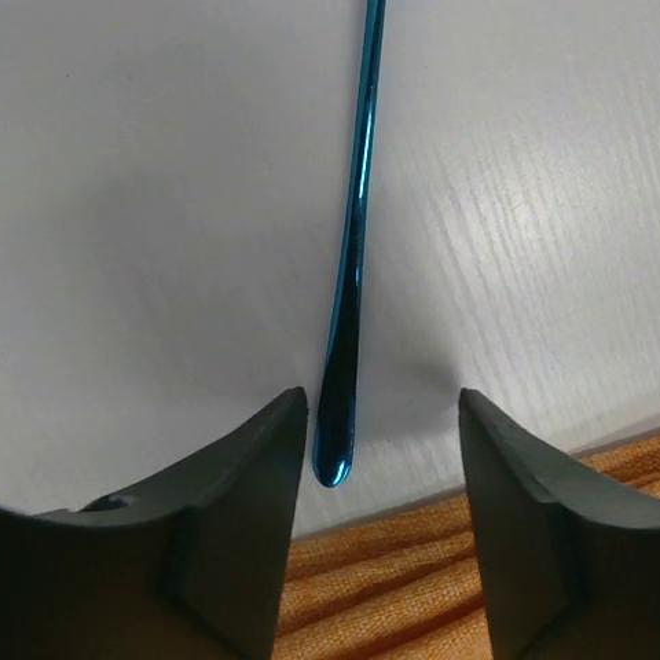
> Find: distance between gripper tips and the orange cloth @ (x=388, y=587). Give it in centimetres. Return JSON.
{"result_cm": 5.5}
